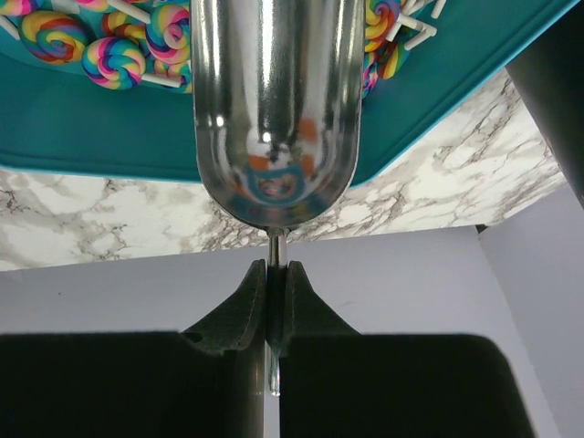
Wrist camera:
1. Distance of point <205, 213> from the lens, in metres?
I'd estimate 0.332 metres.
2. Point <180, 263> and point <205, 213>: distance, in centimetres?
Around 17.3 centimetres.
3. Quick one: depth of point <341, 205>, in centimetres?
37.2 centimetres, roughly.
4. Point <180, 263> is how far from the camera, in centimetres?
47.6 centimetres from the camera.
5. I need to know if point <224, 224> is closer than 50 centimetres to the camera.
Yes
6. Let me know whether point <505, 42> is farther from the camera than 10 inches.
No
